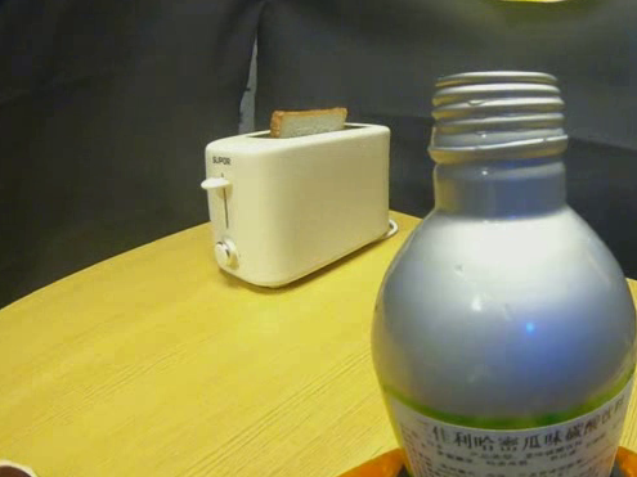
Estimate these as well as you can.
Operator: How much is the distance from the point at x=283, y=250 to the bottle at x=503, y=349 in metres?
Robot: My estimate is 0.392 metres.
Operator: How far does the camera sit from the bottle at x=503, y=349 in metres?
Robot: Estimated at 0.064 metres.
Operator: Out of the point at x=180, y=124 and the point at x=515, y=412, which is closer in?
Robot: The point at x=515, y=412.
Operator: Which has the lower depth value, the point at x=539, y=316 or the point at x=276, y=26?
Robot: Closer: the point at x=539, y=316
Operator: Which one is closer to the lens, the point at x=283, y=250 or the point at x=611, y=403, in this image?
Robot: the point at x=611, y=403
